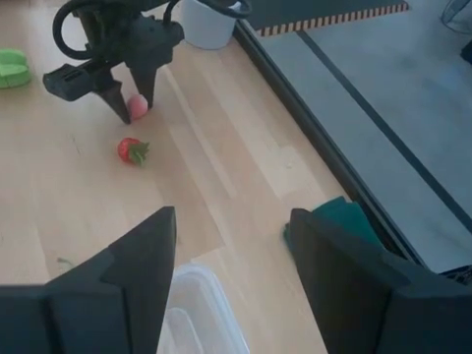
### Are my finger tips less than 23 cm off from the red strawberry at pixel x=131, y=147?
no

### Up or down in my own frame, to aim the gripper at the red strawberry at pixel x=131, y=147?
down

